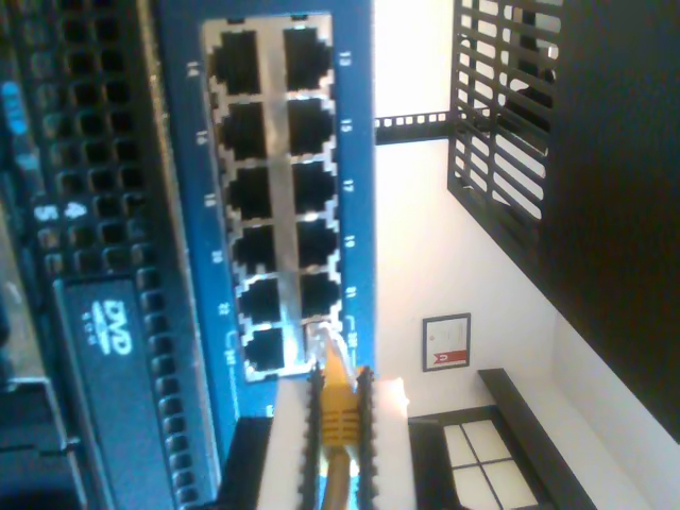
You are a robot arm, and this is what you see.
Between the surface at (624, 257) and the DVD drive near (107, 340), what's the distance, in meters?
0.261 m
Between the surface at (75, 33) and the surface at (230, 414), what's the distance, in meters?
0.098 m
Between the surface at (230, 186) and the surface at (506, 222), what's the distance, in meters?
0.350 m
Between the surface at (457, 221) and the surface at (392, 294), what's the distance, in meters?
0.468 m
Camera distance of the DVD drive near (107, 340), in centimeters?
14.1 cm
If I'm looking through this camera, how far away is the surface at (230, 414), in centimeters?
16.7 cm
